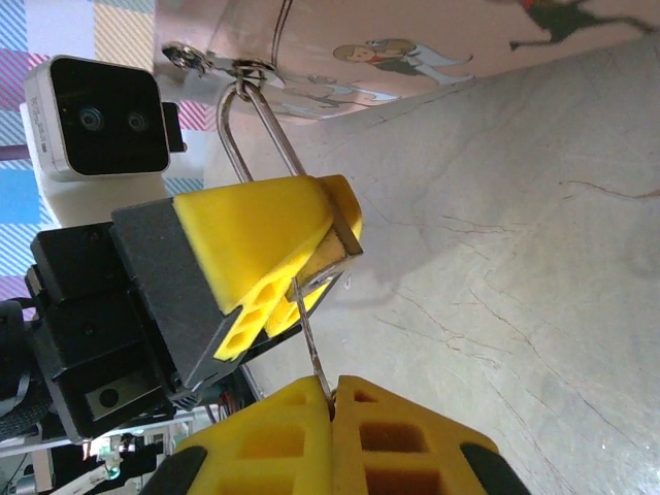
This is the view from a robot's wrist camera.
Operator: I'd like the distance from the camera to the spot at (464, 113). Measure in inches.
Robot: 5.9 in.
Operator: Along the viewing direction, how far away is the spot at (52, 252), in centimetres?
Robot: 12.6 cm.
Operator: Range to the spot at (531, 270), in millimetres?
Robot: 127 mm.
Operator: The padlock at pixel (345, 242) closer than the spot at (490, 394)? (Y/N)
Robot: Y.
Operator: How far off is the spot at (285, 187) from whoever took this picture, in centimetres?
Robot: 10.6 cm.
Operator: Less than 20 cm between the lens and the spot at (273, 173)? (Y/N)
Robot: N.
